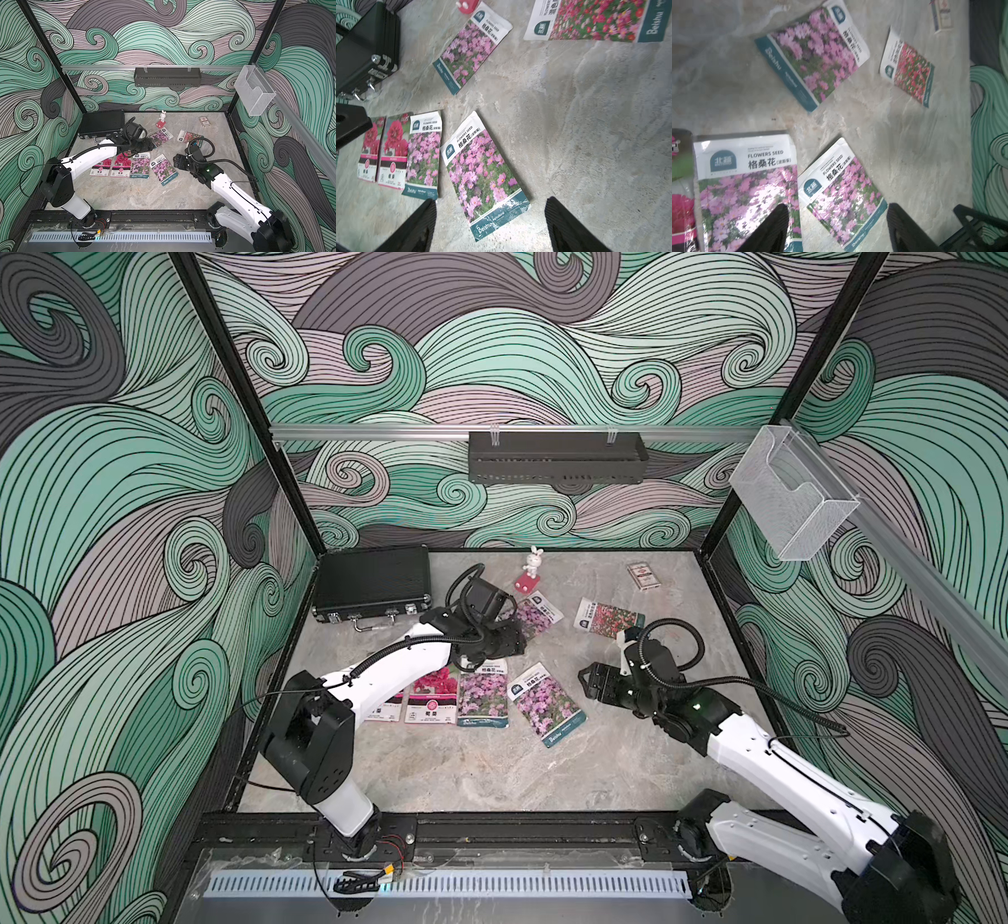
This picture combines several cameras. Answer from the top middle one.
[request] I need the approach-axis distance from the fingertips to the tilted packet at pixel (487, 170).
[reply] 11.9 centimetres.
